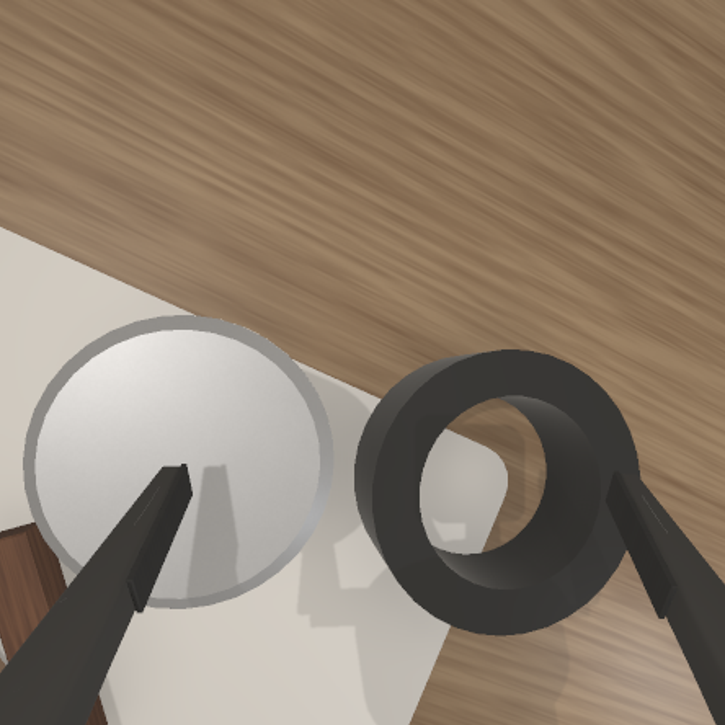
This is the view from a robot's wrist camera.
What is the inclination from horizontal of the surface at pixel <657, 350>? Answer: 0°
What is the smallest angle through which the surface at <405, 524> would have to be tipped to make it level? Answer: 0°
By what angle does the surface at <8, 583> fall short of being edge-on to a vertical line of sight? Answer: 90°
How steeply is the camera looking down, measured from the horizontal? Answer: 81°
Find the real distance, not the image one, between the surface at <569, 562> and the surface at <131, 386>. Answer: 17.7 centimetres
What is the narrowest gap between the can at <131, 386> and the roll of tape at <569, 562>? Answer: 2.3 centimetres
